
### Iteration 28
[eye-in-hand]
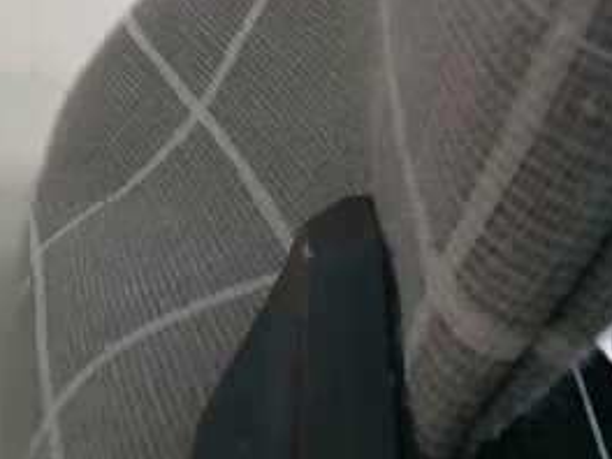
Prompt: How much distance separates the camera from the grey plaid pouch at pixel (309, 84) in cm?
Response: About 11.4cm.

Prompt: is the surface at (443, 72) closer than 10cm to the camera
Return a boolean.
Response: True

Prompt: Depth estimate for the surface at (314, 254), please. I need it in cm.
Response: About 7.4cm.


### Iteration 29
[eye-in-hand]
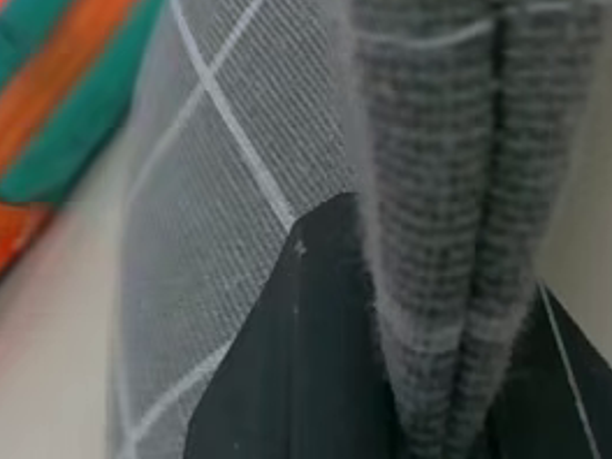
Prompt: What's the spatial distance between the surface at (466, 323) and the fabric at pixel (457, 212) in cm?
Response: About 0.8cm.

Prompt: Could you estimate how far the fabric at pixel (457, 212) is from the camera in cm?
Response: About 5.8cm.

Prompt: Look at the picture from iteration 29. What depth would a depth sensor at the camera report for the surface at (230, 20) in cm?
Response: About 13.2cm.

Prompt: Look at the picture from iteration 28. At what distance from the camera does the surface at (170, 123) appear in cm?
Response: About 13.2cm.

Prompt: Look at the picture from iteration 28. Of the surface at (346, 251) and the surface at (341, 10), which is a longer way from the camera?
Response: The surface at (341, 10).

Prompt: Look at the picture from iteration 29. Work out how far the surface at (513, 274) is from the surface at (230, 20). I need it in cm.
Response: About 8.3cm.

